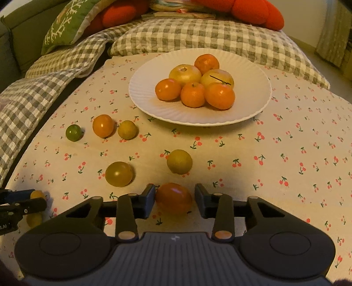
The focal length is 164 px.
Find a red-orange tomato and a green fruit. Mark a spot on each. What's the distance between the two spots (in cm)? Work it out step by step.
Red-orange tomato: at (173, 198), depth: about 13.1 cm
Green fruit: at (74, 132), depth: about 21.9 cm
Difference in the image plane: about 16.8 cm
Depth difference = 21.9 - 13.1 = 8.8 cm
Total distance = sqrt(difference in the image plane^2 + depth difference^2) = sqrt(16.8^2 + 8.8^2) = 19.0 cm
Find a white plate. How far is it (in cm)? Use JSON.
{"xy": [144, 87], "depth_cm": 23.1}
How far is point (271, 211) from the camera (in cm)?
7.0
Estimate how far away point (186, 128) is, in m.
0.22
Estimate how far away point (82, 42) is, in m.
0.36
